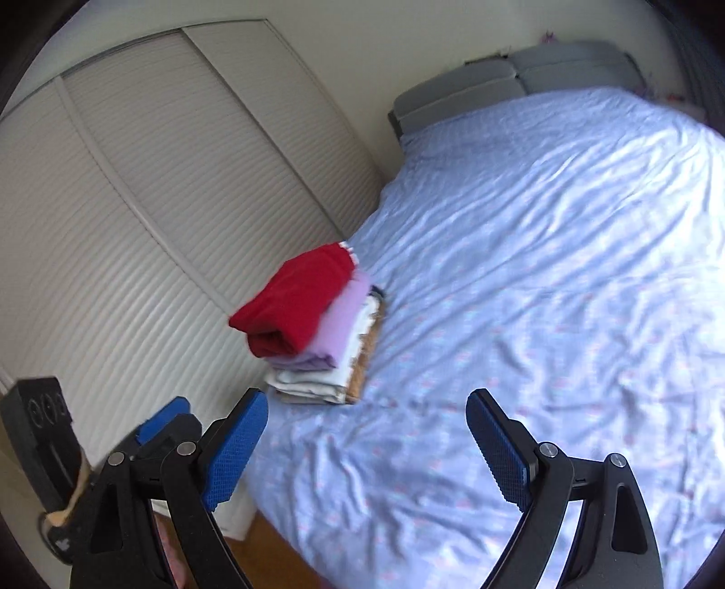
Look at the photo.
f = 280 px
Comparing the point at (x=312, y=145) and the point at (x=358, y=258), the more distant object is the point at (x=312, y=145).
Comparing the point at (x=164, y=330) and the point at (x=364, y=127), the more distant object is the point at (x=364, y=127).
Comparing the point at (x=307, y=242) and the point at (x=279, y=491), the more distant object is the point at (x=307, y=242).
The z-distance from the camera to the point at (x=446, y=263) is 23.1 inches.
